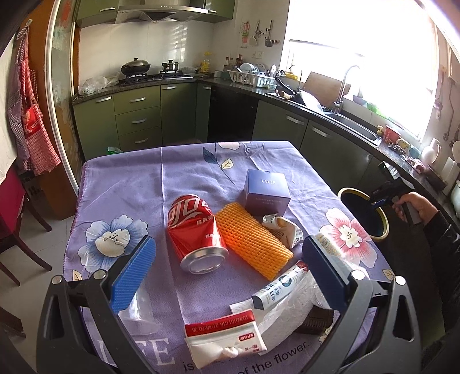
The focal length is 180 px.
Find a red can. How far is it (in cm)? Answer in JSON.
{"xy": [198, 243], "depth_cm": 20.7}
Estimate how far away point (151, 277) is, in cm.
21.2
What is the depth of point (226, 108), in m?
1.379
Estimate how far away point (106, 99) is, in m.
1.134
